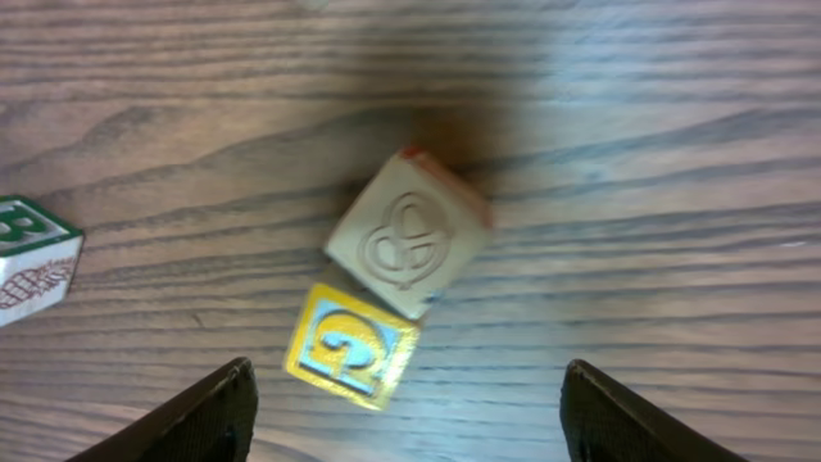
gripper translation to the pale cream wooden cube seen at 414,229:
0.2cm right, 3.1cm up, 1.5cm forward
